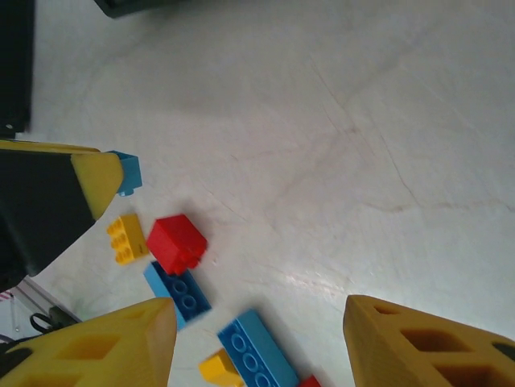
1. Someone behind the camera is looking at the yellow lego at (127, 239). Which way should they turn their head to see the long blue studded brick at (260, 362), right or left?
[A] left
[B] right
B
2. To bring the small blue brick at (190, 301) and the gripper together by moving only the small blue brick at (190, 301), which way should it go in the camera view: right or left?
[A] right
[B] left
A
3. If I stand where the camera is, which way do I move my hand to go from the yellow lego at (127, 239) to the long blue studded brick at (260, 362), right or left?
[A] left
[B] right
B
